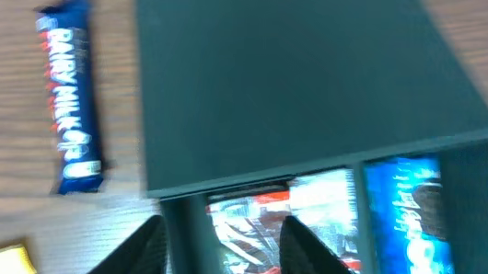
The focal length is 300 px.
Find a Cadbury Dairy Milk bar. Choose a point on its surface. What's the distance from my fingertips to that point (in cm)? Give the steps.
Where the fingertips would meet: pixel (218, 231), depth ≈ 9.5 cm
Cadbury Dairy Milk bar: pixel (63, 18), depth ≈ 22.1 cm
Ahead = object depth - fingertip depth = 22.1 - 9.5 = 12.6 cm
Right of the fingertips ≈ -11.7 cm
Down from the fingertips ≈ -11.3 cm
Distance = √(ahead² + right² + down²) = √(12.6² + (-11.7)² + (-11.3)²) = 20.6 cm
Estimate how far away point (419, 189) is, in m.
0.196
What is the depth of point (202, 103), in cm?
17.8
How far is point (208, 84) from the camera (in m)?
0.183
